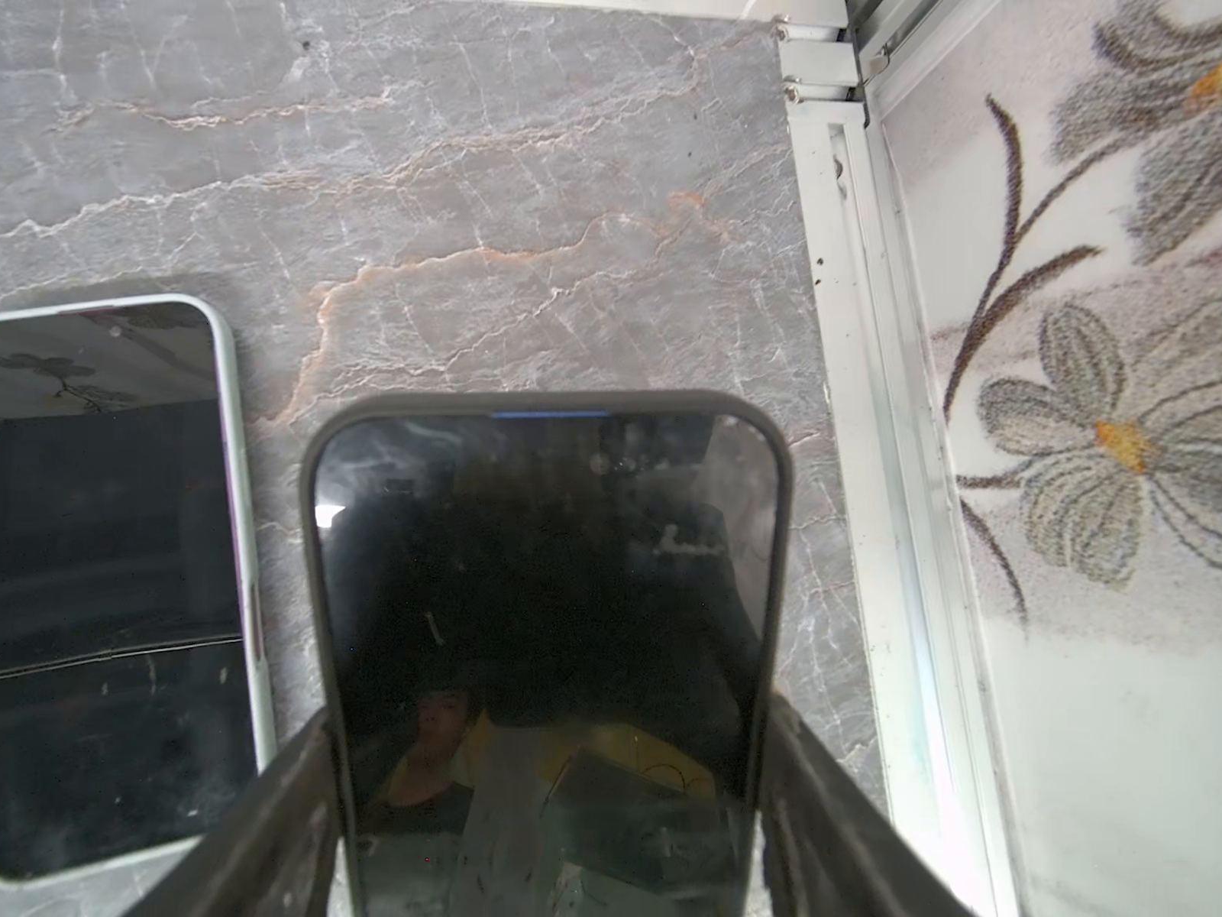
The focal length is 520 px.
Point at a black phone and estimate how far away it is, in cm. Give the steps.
Location: (545, 545)
Edges: (321, 654), (771, 654)
Size in the image = 771 − 321 = 450 px
Physical size ≈ 7.3 cm
Depth = focal length × physical size / size in the image = 520 × 7.3 / 450 = 8.4 cm
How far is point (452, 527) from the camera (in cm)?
7.9
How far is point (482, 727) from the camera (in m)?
0.09
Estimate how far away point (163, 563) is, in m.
0.15
